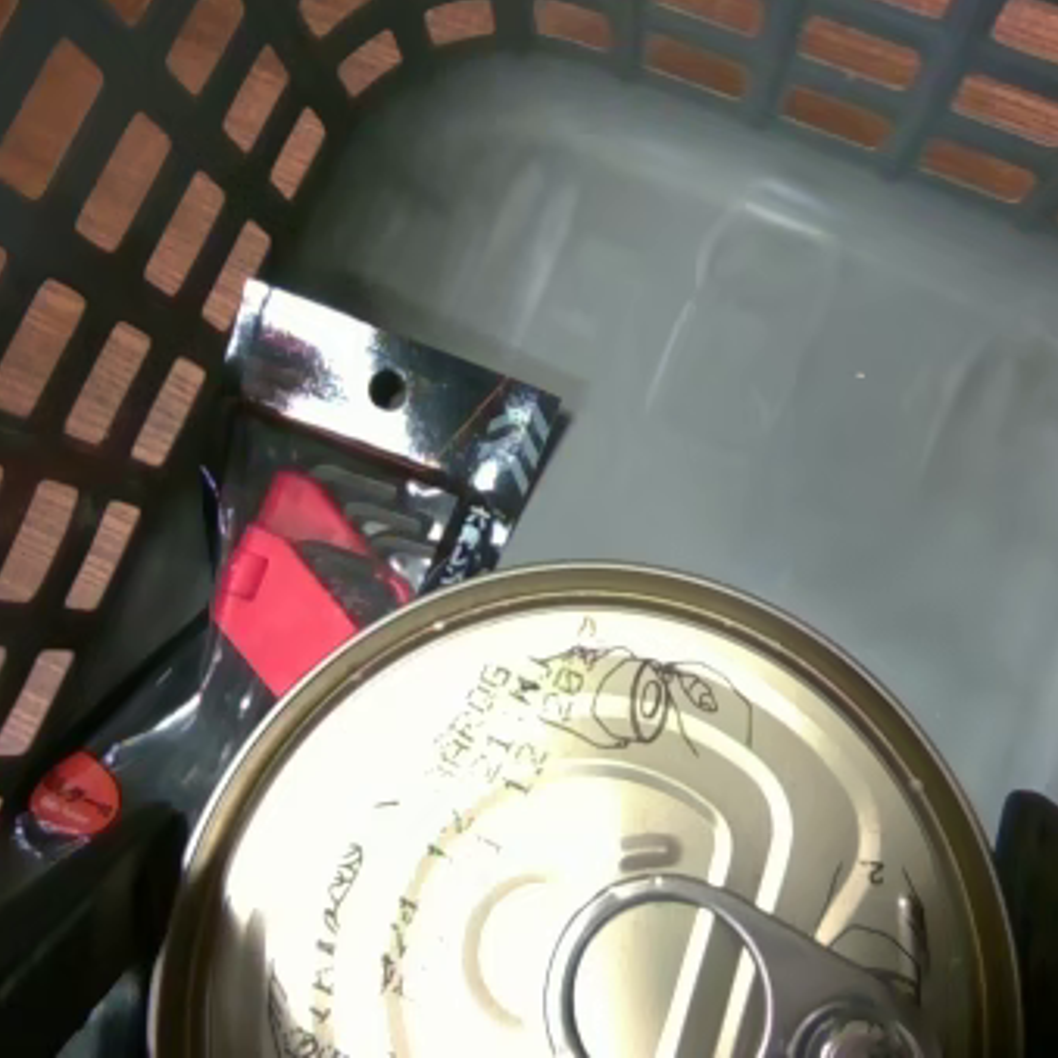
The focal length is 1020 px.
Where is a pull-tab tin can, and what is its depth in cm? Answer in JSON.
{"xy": [585, 728], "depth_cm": 8.6}
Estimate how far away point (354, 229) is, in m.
0.259
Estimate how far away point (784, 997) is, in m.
0.077
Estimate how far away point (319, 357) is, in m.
0.244
